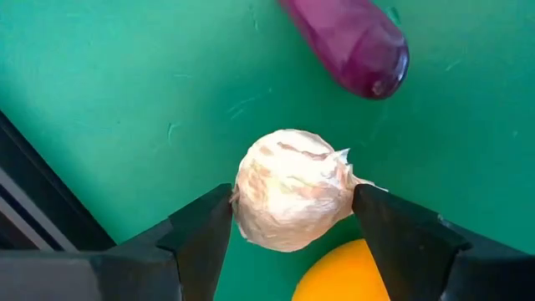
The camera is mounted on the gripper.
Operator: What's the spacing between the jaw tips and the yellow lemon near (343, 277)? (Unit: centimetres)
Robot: 3.6 centimetres.
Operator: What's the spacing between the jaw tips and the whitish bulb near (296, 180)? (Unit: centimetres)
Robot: 1.3 centimetres.
